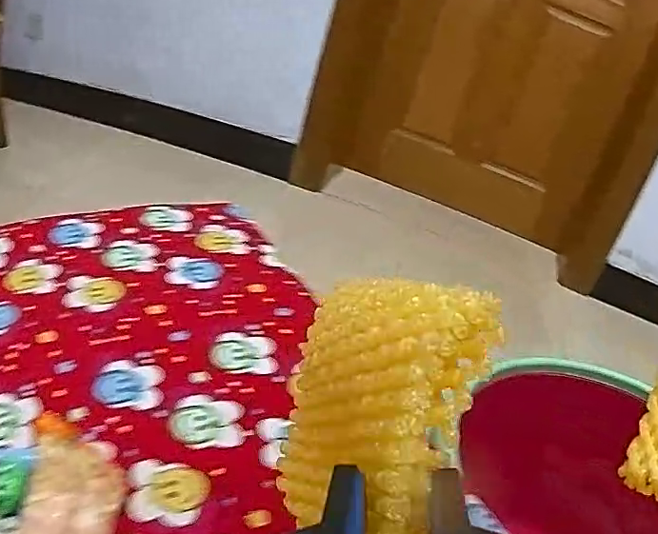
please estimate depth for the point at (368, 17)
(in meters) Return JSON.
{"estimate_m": 1.591}

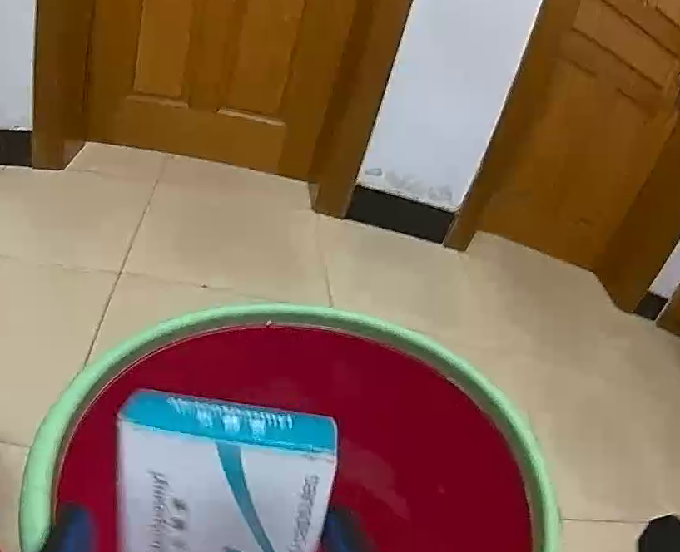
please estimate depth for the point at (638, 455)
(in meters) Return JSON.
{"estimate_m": 1.234}

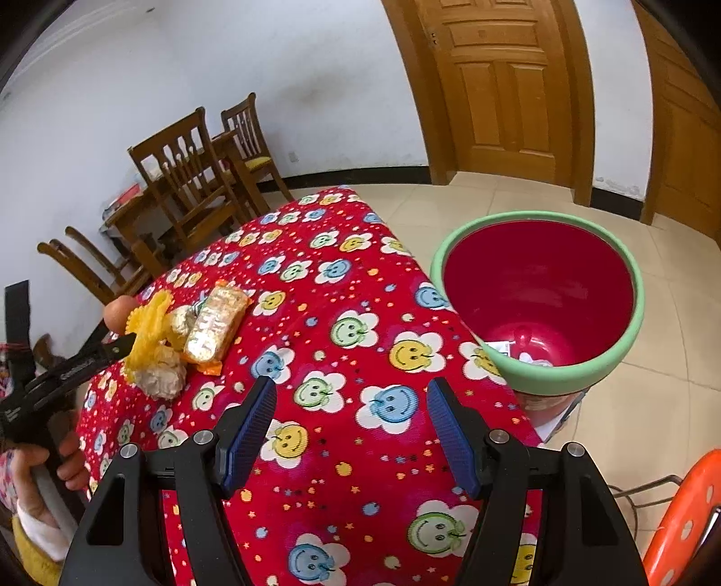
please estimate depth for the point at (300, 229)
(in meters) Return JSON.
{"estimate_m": 0.382}

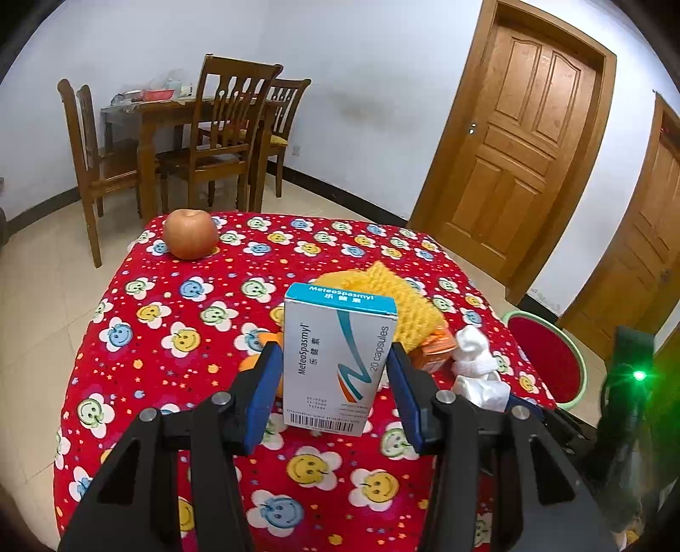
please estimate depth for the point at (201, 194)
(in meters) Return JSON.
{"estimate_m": 1.656}

